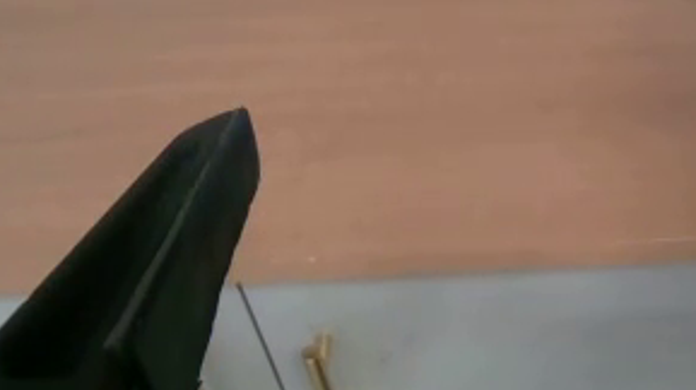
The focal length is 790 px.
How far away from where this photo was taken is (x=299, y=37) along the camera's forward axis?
56.8 centimetres

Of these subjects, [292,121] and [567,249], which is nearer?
[567,249]

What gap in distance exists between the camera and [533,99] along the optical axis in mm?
482

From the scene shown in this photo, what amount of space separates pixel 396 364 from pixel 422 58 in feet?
0.665

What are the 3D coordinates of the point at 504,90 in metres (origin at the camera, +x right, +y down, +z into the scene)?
(0.100, -0.068, 0.492)

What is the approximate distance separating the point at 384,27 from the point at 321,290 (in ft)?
0.741

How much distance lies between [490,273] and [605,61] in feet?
0.624

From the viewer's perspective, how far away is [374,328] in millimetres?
448

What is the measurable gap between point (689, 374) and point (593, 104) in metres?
0.189

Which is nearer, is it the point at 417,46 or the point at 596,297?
the point at 596,297

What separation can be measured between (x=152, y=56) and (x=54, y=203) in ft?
0.467

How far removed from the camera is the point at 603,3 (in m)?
0.545

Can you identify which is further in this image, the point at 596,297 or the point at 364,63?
the point at 364,63

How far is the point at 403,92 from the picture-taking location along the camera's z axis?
50.6 cm

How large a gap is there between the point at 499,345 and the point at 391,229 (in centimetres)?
10.2

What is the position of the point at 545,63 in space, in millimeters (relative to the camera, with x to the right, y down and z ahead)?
(131, -88, 505)

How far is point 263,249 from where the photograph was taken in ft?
1.415

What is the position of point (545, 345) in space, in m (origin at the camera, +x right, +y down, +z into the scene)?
(0.117, 0.090, 0.457)

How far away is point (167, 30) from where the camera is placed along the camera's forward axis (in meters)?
0.600

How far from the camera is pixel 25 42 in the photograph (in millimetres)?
618

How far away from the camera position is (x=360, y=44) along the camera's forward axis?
55.2 cm
